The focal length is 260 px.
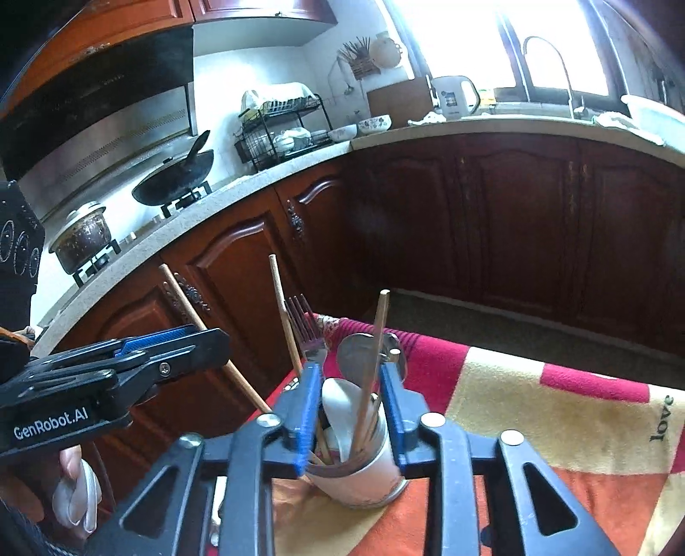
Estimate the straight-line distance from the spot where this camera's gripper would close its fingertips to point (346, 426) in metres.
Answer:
0.095

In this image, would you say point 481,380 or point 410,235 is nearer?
point 481,380

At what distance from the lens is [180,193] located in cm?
69.0

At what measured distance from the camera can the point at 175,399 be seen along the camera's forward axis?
1.992 ft

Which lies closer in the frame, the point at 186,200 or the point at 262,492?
the point at 262,492

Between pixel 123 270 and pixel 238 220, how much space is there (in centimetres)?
34.6

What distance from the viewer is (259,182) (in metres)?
0.669

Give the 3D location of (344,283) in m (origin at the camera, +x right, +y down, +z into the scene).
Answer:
(-0.002, -0.082, 1.060)

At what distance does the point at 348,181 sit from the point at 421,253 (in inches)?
16.30

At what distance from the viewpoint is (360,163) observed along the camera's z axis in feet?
3.046

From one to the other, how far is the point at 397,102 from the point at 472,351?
54.57 inches

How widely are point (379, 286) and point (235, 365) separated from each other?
30.10 inches

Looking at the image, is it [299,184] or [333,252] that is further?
[333,252]

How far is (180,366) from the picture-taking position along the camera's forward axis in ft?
0.318

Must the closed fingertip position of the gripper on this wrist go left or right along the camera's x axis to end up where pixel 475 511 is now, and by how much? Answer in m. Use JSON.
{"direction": "right", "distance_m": 0.029}

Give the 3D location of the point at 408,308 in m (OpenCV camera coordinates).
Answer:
(0.290, 0.019, 1.188)

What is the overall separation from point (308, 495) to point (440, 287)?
100.5 centimetres

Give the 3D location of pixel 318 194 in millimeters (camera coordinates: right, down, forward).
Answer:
(-92, -379, 857)

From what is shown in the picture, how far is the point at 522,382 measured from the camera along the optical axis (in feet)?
0.749

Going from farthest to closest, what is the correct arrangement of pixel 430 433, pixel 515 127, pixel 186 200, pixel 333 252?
pixel 333 252 → pixel 186 200 → pixel 515 127 → pixel 430 433

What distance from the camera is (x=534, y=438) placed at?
7.83 inches

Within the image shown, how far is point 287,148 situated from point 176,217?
0.739 meters

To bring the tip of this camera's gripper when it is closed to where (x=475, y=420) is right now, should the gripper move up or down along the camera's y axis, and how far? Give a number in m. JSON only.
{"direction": "down", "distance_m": 0.091}

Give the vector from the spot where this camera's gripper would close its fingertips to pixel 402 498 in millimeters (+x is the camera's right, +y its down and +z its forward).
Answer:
(59, 168, 88)

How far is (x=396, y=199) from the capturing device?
94.3cm

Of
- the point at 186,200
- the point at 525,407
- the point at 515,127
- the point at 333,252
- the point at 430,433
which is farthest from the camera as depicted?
the point at 333,252

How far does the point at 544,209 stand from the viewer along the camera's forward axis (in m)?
0.594
